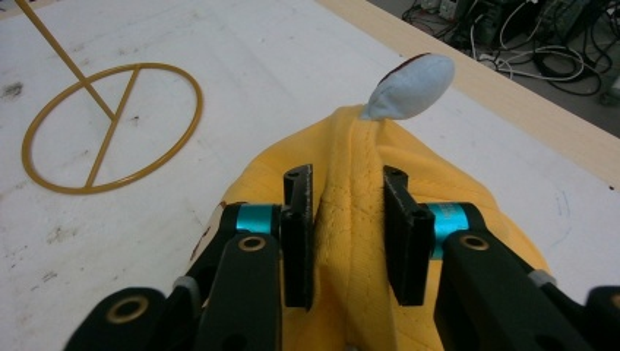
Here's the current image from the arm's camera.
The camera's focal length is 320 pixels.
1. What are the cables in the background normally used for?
Cables like these are normally used to carry power or data between pieces of equipment.
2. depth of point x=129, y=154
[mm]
From where the picture was taken, point x=129, y=154 is about 266 millimetres away.
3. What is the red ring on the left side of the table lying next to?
The ring on the left is not red but a yellowish-brown colour, and it lies on the white surface near the yellow fabric item.
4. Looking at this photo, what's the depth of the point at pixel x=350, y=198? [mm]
In this image, the depth of the point at pixel x=350, y=198 is roughly 94 millimetres.
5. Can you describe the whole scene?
A black two-fingered gripper is closed around a fold of soft yellow fabric that has a pale blue padded piece at its tip. A thin tan hoop with straight bars lies to the left on a scuffed white tabletop with a wooden edge. Beyond the table, tangled cables can be seen on the floor.
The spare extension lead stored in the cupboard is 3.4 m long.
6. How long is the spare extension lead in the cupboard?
The spare extension lead is 3.4 m long.
